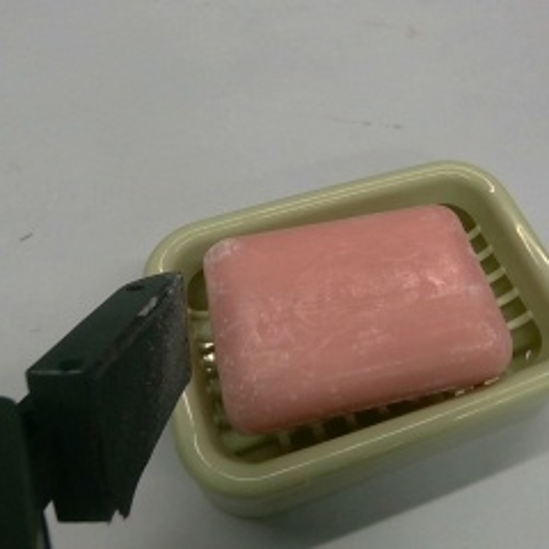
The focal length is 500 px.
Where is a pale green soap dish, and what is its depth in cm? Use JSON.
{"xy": [261, 474], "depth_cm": 12.2}
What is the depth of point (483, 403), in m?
0.13
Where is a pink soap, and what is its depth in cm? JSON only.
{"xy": [355, 319], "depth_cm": 12.7}
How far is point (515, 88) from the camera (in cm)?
24.1
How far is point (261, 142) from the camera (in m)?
0.22
